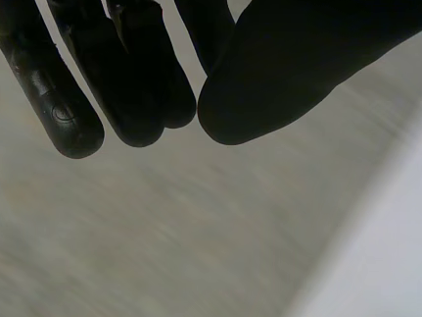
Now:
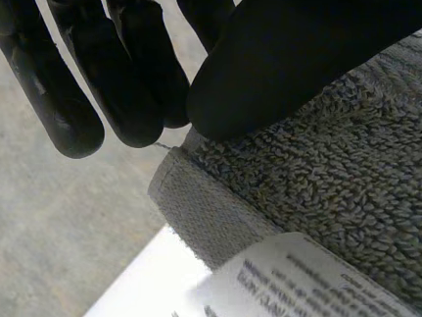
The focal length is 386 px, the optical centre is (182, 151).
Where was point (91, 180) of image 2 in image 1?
[208, 277]
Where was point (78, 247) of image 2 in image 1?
out of view
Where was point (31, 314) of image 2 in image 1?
out of view
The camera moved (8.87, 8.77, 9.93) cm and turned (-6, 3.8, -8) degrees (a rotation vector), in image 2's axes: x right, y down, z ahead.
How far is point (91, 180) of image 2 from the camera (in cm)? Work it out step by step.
Same point in image 1: (208, 277)
Lens distortion: small
Corrected for the turn = (208, 277) rotated by (6, -3.8, 8) degrees = (168, 234)
Shift in x = 168 - 91 = 77 px
Pixels from centre = 168 - 182 = -14 px
Depth = (focal length * move right - pixels from centre * move ahead) / shift = (386 * 8.87 - (-14) * 9.93) / 77 = (3423.82 - (-139.02)) / 77 = 3562.84 / 77 = 46.3 cm
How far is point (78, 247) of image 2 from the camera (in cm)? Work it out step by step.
Same point in image 1: out of view, so can't triangulate
Depth ~ 47.3 cm
